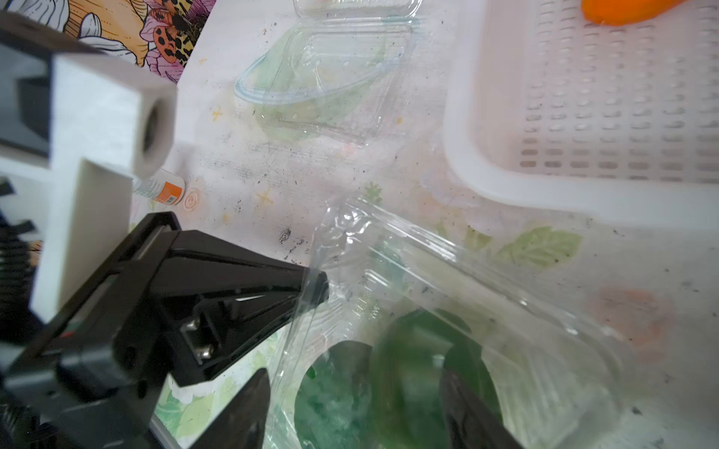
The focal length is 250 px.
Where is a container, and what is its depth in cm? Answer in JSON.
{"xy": [585, 103], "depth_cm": 19.4}
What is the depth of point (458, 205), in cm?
21.7
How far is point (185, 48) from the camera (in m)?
0.500
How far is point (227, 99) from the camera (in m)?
0.378
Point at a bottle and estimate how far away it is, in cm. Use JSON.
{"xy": [163, 188], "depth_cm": 34.1}
